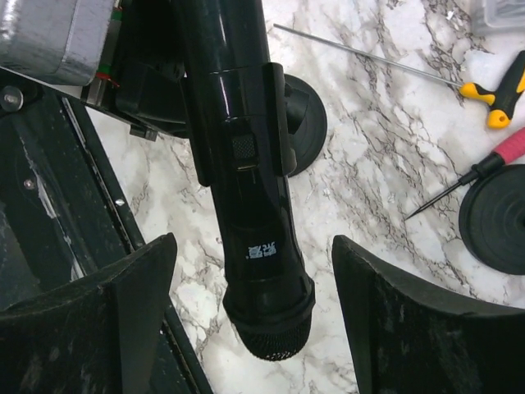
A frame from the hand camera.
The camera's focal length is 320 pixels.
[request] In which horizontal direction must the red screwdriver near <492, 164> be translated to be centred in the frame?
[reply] Left
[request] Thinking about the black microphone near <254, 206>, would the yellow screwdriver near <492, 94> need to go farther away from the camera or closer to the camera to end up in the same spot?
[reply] Closer
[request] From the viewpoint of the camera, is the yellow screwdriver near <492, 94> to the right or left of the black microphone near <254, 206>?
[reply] Right
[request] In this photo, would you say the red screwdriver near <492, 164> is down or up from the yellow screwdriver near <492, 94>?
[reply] Down
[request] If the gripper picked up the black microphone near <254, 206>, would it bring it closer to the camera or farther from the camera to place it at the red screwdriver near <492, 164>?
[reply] Farther
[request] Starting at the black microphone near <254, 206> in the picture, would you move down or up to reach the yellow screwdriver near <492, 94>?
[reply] Up
